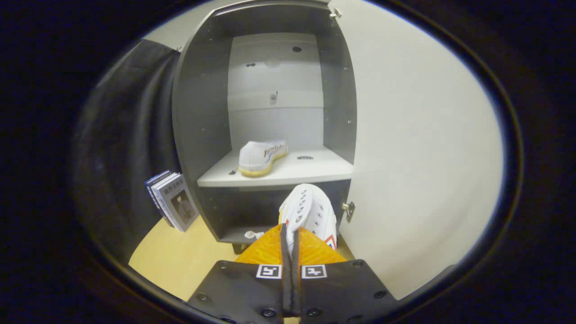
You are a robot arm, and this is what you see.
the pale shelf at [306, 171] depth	30 centimetres
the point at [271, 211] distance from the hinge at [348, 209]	26 centimetres
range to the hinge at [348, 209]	30 centimetres
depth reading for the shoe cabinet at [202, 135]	28 centimetres
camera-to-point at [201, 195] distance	28 centimetres
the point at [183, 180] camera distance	49 centimetres
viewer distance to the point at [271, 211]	46 centimetres
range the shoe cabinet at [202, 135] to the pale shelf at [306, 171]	25 centimetres
